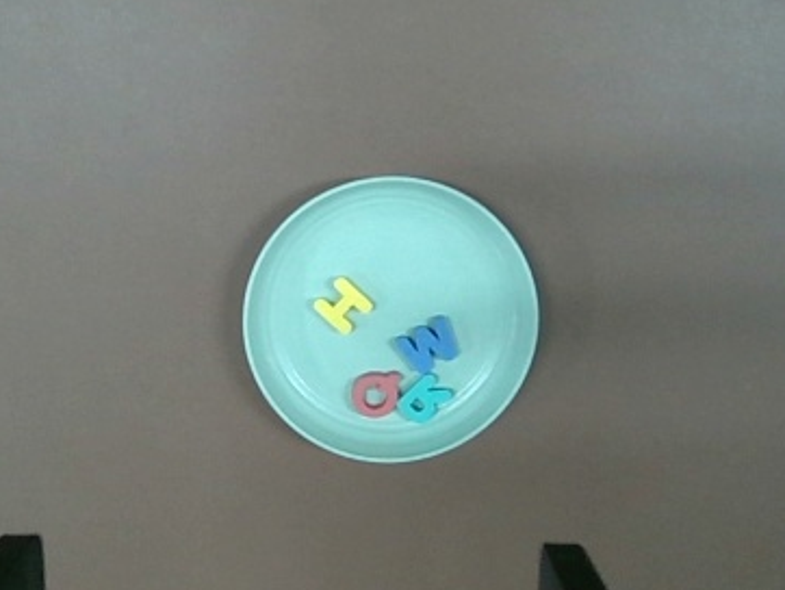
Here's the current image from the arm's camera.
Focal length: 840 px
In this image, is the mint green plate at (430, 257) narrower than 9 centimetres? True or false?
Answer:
false
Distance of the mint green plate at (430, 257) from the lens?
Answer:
around 58.8 centimetres
